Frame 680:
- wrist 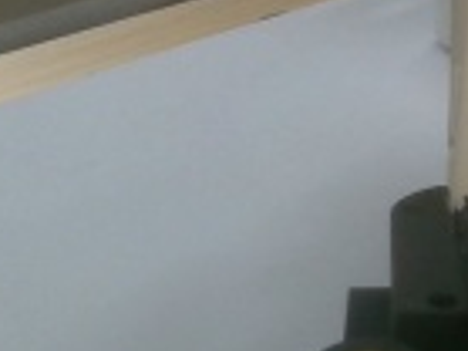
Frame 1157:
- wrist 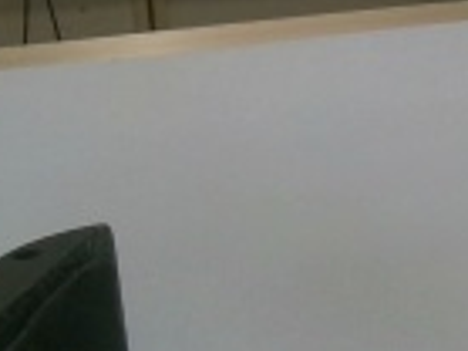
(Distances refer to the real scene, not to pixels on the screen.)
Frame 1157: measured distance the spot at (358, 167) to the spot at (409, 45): 15 centimetres.
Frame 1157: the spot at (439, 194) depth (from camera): 30 centimetres.
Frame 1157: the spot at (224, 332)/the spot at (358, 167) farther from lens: The spot at (358, 167).
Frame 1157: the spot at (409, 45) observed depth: 44 centimetres.
